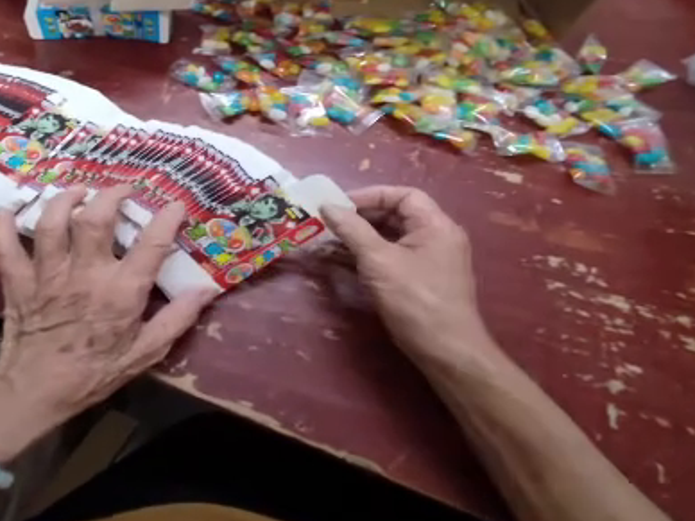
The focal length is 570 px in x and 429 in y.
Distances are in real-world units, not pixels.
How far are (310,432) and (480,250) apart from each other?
0.194m

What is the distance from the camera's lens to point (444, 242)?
349 millimetres

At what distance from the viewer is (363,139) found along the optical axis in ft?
1.549

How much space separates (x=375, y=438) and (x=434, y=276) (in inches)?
4.84

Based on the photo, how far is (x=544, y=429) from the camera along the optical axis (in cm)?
32.5

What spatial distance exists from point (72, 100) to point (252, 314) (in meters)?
0.248

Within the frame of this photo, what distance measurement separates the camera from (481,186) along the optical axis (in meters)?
0.477

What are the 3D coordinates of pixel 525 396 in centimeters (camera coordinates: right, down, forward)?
(7.7, 7.4, 32.7)

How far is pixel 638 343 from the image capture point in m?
0.440

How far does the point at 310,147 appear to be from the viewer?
454 mm

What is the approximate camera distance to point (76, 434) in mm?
793

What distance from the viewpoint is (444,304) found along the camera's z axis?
0.329 meters

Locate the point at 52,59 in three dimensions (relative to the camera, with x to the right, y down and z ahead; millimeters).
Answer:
(-267, -234, 439)

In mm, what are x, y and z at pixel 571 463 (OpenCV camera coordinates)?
(91, 108, 326)

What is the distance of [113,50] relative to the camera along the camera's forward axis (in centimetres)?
46.3
